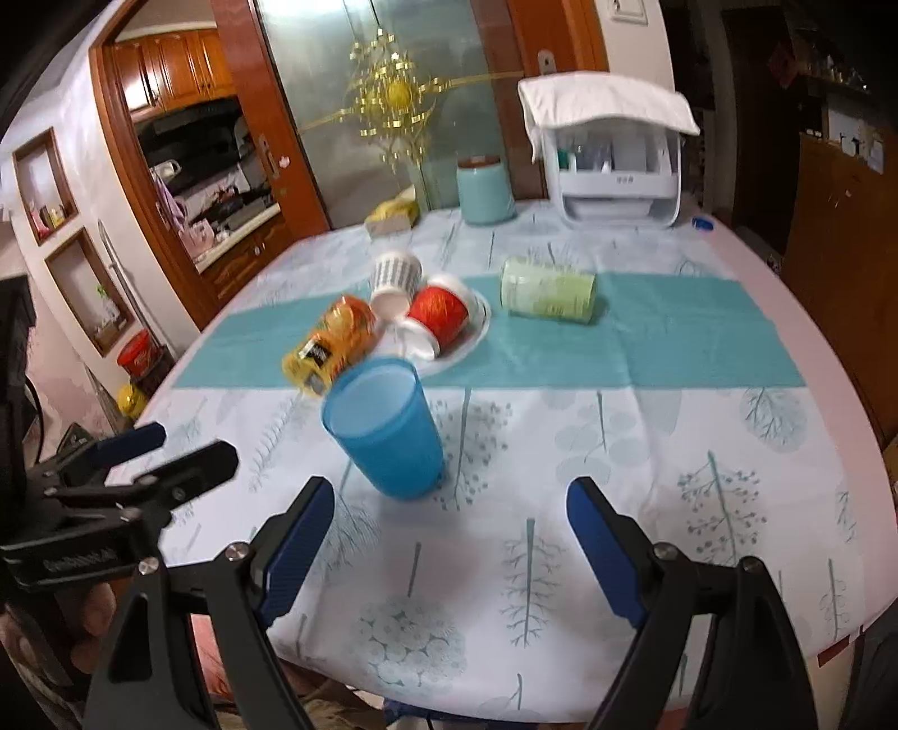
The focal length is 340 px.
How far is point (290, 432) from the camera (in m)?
0.349
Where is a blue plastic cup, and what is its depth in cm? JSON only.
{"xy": [375, 411], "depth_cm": 21.2}
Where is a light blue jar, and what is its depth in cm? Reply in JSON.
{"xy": [484, 188], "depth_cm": 58.0}
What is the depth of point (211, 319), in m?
1.239
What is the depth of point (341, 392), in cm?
23.1
